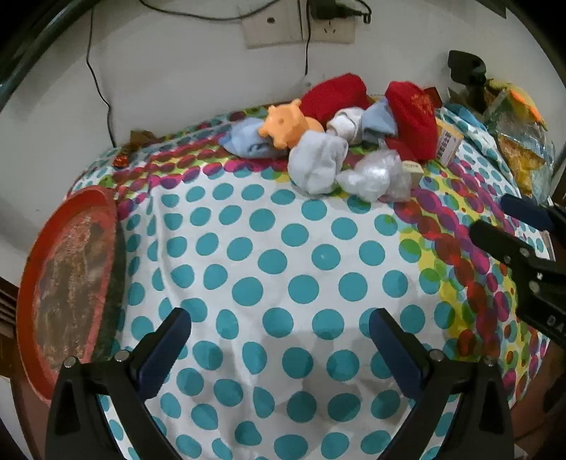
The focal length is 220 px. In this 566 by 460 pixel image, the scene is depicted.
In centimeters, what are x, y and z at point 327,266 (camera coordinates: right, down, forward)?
(4.0, 1.9, 17.9)

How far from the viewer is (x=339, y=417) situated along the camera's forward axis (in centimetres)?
11.8

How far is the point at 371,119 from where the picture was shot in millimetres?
213

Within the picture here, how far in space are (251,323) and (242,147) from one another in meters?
0.19

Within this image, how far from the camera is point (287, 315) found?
16.2cm

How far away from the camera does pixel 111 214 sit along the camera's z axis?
7.39 inches

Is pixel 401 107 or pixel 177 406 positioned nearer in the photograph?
pixel 177 406

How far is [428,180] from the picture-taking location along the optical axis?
21.3 centimetres

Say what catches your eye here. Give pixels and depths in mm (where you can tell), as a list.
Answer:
- red tray [70,282]
- dotted cloth [283,282]: 176 mm
- orange toy [286,126]: 192 mm

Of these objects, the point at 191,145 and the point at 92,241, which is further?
the point at 191,145

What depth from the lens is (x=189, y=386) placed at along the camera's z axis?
137 millimetres

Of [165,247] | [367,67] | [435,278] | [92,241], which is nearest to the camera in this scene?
[435,278]

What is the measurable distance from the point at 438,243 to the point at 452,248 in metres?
0.02

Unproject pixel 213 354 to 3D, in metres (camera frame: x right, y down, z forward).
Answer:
(-0.052, 0.087, 0.150)

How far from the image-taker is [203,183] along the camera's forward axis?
0.24m

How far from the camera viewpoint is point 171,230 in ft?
0.70

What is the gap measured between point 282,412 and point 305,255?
0.13 m

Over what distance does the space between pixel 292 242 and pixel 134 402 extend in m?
0.17
